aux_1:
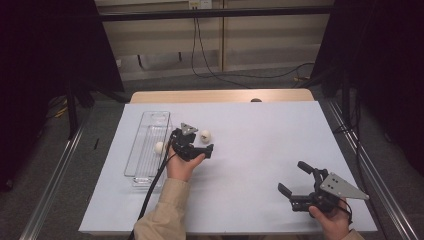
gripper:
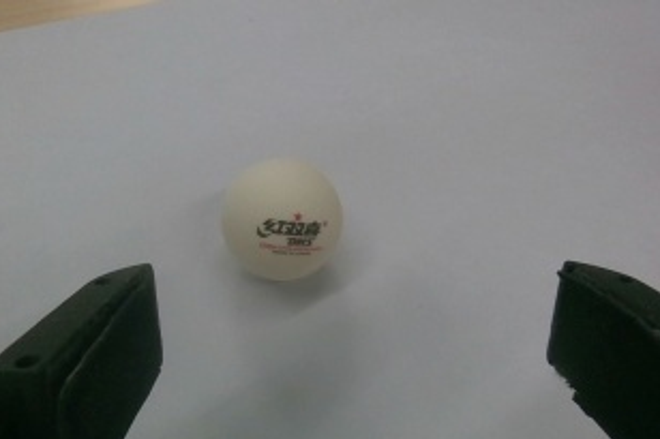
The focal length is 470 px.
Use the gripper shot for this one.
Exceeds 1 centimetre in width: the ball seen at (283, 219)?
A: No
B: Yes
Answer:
B
